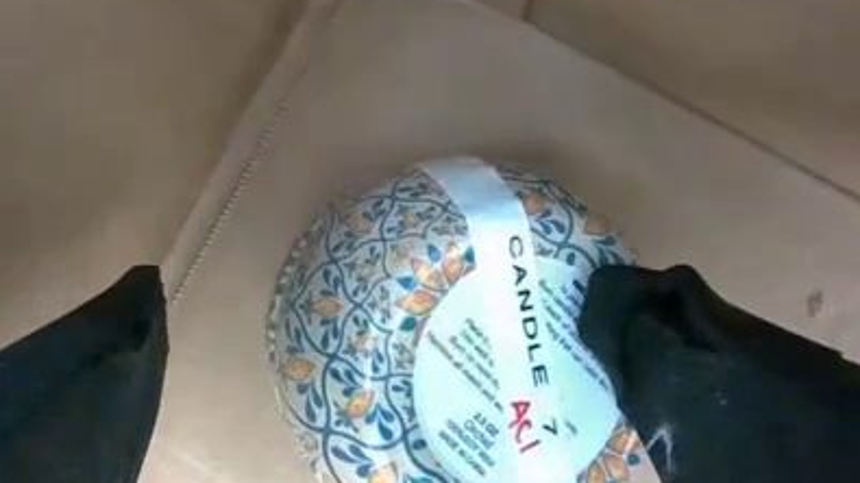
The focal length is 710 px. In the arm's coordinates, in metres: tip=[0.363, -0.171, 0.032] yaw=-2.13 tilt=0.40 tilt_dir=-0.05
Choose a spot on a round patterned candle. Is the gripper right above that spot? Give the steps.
Round patterned candle: at (453, 349)
Where the gripper would land: (405, 308)
Error right in the image ≈ 0.008 m
Error up in the image ≈ -0.005 m
Image right, in the arm's axes = (cos(yaw), sin(yaw)) = (cos(-2.13), sin(-2.13)) = (-0.531, -0.848)
Image up, in the arm's axes = (-sin(yaw), cos(yaw)) = (0.848, -0.531)
Move = error right * image right + error up * image up = 0.008 * (-0.531, -0.848) + (-0.005) * (0.848, -0.531) = (-0.008, -0.004) m
Target = tip + move = (0.363, -0.171) + (-0.008, -0.004) = (0.355, -0.175) m
Distance to move = sqrt((-0.008)^2 + (-0.004)^2) = 0.009 m
Lined up (within 0.02 m)? 0.009 < 0.02, so yes
